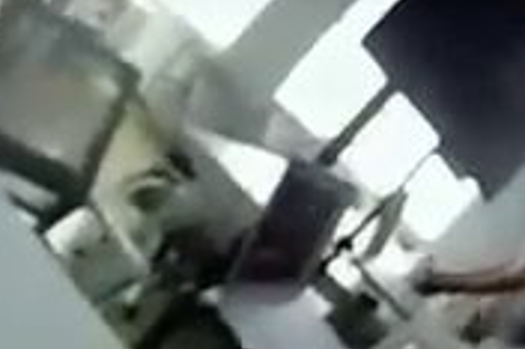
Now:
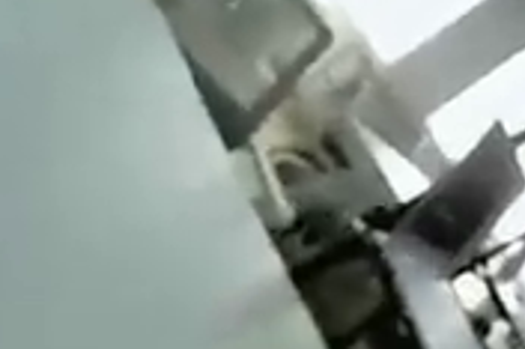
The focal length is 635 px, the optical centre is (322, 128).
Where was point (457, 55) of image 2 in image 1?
[289, 24]
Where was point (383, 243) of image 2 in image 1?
[216, 300]
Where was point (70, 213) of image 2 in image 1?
out of view
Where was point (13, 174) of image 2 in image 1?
out of view
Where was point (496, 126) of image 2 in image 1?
[293, 164]
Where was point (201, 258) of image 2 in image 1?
out of view
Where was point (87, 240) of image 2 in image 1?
out of view
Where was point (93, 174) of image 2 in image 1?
out of view
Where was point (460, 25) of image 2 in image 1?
out of view
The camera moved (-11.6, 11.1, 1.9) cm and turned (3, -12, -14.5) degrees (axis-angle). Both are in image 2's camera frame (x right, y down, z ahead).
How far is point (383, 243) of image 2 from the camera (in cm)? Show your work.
Match in image 1: (216, 300)
Lens distortion: too large to triangulate
Depth ≈ 85.8 cm
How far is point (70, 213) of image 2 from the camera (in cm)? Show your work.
Match in image 1: out of view, so can't triangulate
Depth ≈ 47.9 cm
